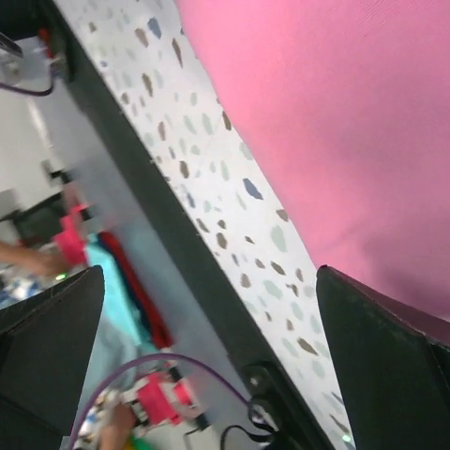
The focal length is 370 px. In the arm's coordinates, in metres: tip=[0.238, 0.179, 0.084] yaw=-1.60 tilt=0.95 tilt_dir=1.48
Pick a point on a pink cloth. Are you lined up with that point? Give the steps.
Pink cloth: at (365, 105)
Spot straight below the gripper: (311, 215)
Offset right in the picture ~ 0.008 m
Offset up in the picture ~ 0.059 m
Picture right, in the arm's axes = (cos(yaw), sin(yaw)) = (cos(-1.60), sin(-1.60)) = (-0.029, -1.000)
Picture up, in the arm's axes = (-sin(yaw), cos(yaw)) = (1.000, -0.029)
Move = offset right * picture right + offset up * picture up = 0.008 * (-0.029, -1.000) + 0.059 * (1.000, -0.029) = (0.059, -0.010) m
Target = tip + move = (0.238, 0.179) + (0.059, -0.010) = (0.297, 0.169) m
Distance to move = sqrt(0.059**2 + (-0.010)**2) = 0.060 m
Lined up (within 0.02 m)? 0.060 >= 0.02, so no
